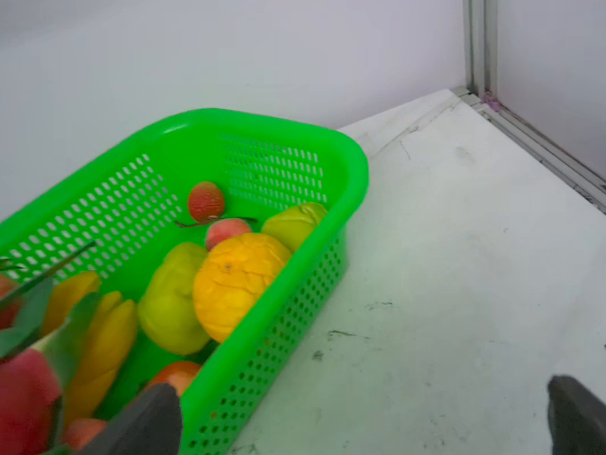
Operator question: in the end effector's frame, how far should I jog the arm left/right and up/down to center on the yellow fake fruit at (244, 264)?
Left: 0.067 meters, down: 0.063 meters.
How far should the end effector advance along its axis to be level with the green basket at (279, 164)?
Approx. 0.262 meters.
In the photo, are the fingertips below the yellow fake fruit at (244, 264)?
Yes.
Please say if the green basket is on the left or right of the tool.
Left.
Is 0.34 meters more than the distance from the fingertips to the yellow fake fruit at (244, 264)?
Yes.
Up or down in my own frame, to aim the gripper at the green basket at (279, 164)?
Down.
